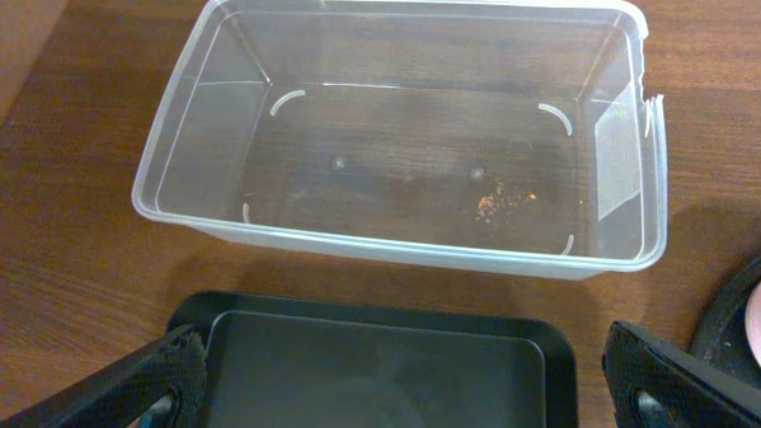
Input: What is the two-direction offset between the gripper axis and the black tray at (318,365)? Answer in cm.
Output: Go 6.5 cm to the left and 16.7 cm down.
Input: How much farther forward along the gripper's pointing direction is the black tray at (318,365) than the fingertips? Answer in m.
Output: 0.145 m ahead.
